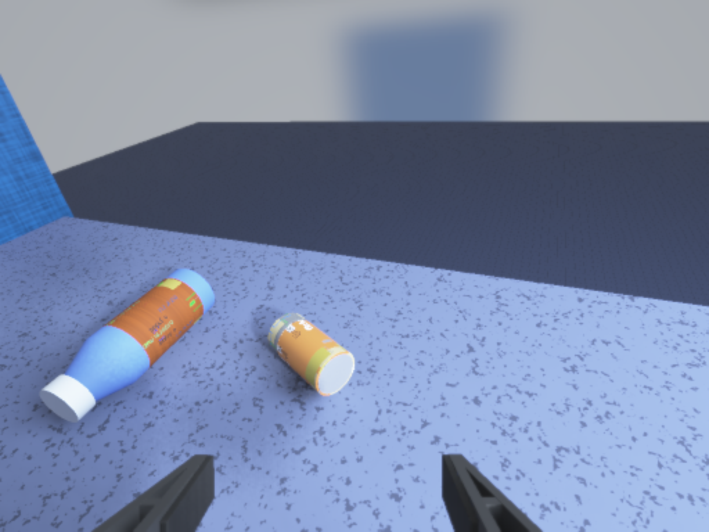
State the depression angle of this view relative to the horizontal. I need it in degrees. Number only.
32
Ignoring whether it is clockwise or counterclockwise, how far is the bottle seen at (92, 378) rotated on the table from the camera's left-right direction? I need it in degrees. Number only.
70
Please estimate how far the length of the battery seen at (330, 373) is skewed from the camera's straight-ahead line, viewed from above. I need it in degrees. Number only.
38
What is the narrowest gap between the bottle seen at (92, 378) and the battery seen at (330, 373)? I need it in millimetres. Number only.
77
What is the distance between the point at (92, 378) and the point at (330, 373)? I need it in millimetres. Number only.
157
